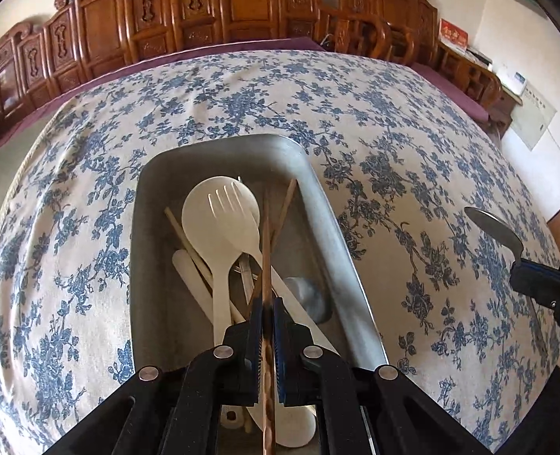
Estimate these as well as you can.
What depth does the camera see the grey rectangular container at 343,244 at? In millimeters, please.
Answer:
Approx. 131 mm.
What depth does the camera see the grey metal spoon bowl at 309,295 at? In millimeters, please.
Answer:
Approx. 165 mm.
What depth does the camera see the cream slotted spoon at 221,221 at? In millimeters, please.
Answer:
Approx. 164 mm.
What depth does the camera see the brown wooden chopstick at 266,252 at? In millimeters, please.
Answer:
Approx. 151 mm.
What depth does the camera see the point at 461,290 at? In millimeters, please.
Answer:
Approx. 177 mm.
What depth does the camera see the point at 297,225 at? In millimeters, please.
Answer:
Approx. 200 mm.
